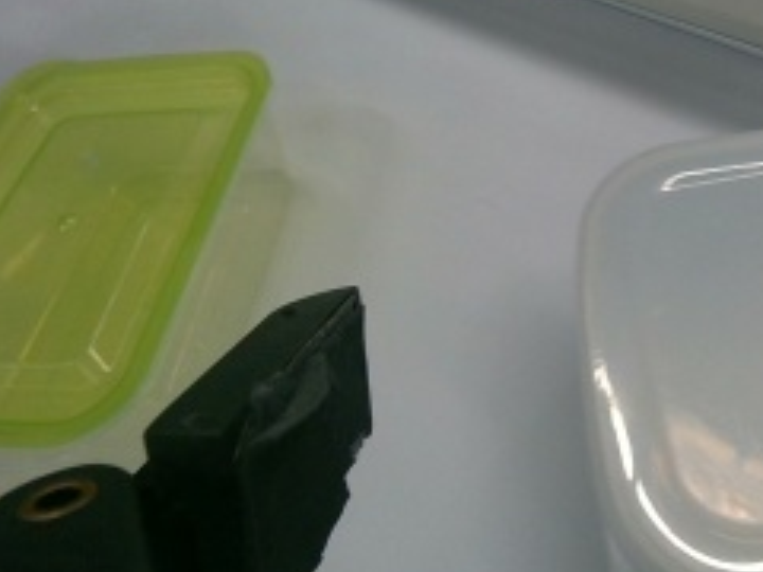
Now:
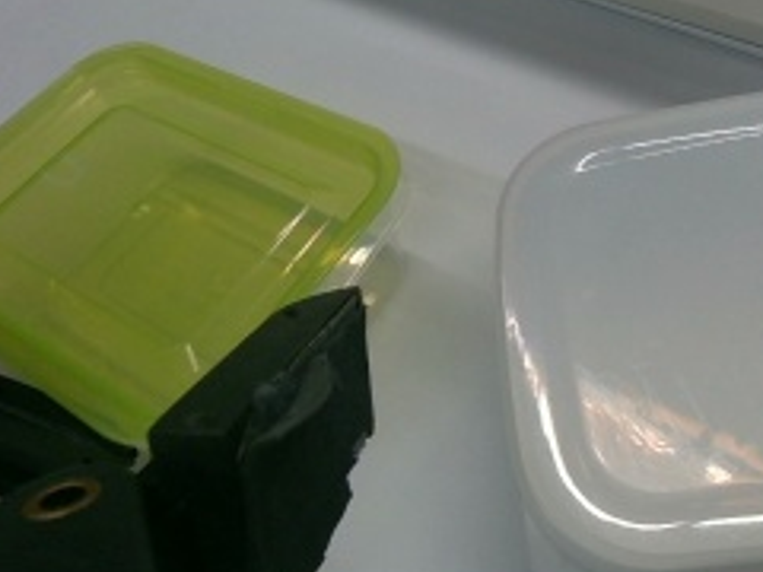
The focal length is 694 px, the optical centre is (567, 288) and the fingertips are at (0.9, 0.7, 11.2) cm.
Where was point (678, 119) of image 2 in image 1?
out of view
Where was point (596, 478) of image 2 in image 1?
[685, 506]
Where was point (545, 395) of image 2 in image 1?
[629, 418]
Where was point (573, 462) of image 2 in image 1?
[661, 489]
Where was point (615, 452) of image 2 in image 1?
[703, 481]
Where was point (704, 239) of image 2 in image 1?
out of view
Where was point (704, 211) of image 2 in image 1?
out of view
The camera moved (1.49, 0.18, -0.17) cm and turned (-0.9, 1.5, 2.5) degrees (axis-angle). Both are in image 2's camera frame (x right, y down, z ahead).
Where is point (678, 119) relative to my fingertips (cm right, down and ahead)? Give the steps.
Same point in image 1: out of view, so can't triangulate
Depth by eye ≈ 17.9 cm
Right of the camera = (x − centre x) × depth / focal length = (678 − 567) × 17.9 / 694 = 2.9 cm
Down from the camera = (y − centre y) × depth / focal length = (119 − 288) × 17.9 / 694 = -4.4 cm
Offset = (right, down, depth) − fingertips = (2.9, -4.4, 17.9) − (0.9, 0.7, 11.2) = (2.0, -5.1, 6.7) cm
Between the fingers? no
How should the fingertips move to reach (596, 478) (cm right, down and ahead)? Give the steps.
Same point in image 1: (685, 506)
Lens distortion: small
With the camera's turn undone = (685, 506) rotated by (0.9, -1.5, -2.5) degrees = (675, 488)
Disparity in x = 675 − 596 = 79 px
Pixels from centre = 675 − 567 = 108 px
Depth = (focal length × move right − pixels from centre × move ahead) / disparity = (694 × 1.49 − 108 × (-0.17)) / 79 = (1034.06 − (-18.36)) / 79 = 1052.42 / 79 = 13.3 cm
Right of the camera = (x − centre x) × depth / focal length = (596 − 567) × 13.3 / 694 = 0.6 cm
Down from the camera = (y − centre y) × depth / focal length = (478 − 288) × 13.3 / 694 = 3.6 cm
Offset = (right, down, depth) − fingertips = (0.6, 3.6, 13.3) − (0.9, 0.7, 11.2) = (-0.3, 2.9, 2.1) cm
Between the fingers? no
